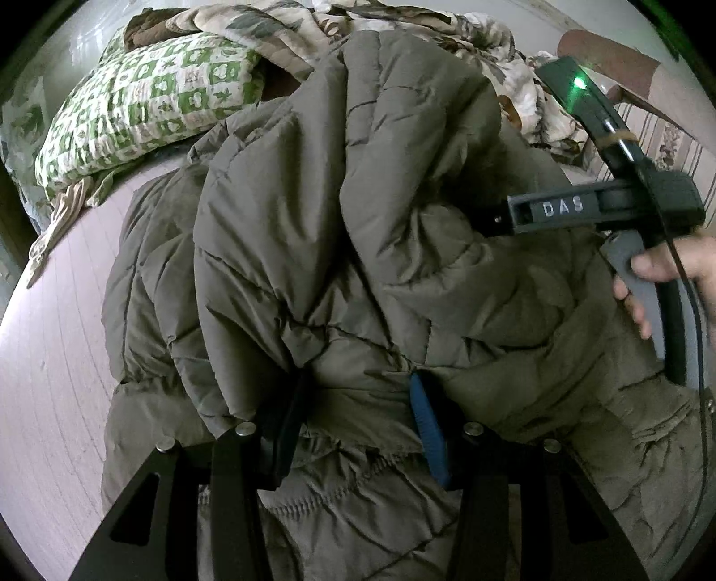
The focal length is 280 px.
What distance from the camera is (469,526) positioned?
1.62 inches

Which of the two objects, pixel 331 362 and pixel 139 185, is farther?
pixel 139 185

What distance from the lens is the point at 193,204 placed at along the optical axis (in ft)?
0.507

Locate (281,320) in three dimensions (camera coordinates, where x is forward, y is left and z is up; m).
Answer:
(0.096, 0.027, -0.005)

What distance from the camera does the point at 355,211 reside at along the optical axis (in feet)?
0.281

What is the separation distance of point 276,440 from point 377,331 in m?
0.052

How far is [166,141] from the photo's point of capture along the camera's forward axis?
0.311 m

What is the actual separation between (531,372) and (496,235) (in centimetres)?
5.8

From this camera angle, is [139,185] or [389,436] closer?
[389,436]

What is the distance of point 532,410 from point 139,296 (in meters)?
0.201

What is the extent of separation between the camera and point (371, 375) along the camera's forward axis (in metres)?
0.101

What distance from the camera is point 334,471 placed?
0.332 ft

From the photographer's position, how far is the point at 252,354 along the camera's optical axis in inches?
3.78

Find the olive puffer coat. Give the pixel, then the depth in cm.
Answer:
(358, 201), 8.4 cm

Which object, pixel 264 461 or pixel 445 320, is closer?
pixel 264 461

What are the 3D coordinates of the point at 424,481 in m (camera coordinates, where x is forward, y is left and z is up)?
(0.099, -0.029, -0.075)

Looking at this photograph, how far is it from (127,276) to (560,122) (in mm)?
821

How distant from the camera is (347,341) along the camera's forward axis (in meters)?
0.102
